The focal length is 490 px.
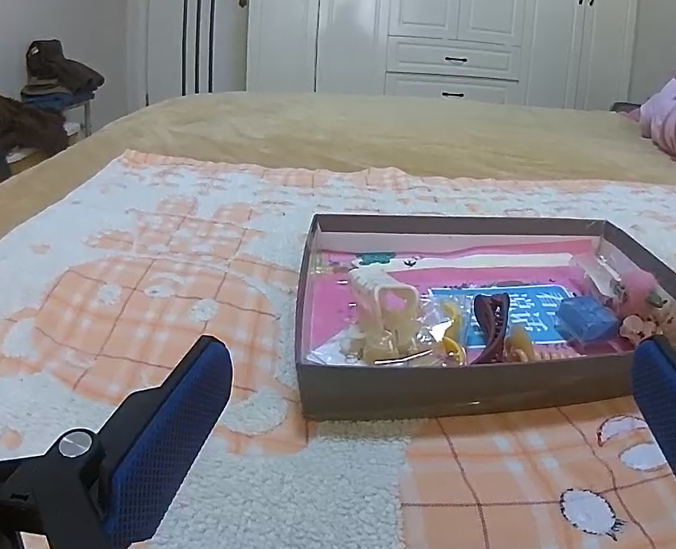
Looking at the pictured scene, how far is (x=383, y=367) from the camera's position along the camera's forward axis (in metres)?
0.25

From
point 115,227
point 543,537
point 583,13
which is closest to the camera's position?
point 543,537

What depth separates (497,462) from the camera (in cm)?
23.3

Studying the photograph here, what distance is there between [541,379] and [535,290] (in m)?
0.15

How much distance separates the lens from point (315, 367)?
0.836ft

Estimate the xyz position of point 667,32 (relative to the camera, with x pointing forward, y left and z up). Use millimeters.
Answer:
(2062, -1835, 1351)

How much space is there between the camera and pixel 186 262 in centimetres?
42.8

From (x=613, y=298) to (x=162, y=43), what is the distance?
3414 millimetres

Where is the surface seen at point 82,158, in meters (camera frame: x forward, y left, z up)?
(0.757, 0.454, 0.181)

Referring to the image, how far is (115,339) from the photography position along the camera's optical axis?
32.3 cm

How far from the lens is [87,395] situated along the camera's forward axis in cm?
26.7

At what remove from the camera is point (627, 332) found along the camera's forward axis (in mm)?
289

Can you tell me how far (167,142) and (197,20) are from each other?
2.57 meters

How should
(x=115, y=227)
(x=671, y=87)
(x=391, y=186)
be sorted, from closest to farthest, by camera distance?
(x=115, y=227), (x=391, y=186), (x=671, y=87)

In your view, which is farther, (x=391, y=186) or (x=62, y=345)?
(x=391, y=186)

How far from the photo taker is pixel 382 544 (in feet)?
0.62

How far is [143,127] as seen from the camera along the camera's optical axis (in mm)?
1004

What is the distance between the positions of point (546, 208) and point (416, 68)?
2273mm

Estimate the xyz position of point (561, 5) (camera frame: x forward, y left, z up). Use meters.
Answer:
(2.343, -1.276, 1.576)

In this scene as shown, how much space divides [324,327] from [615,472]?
217 mm

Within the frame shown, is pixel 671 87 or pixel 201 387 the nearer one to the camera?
pixel 201 387

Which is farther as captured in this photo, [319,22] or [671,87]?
[319,22]

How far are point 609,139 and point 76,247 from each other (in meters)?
1.28
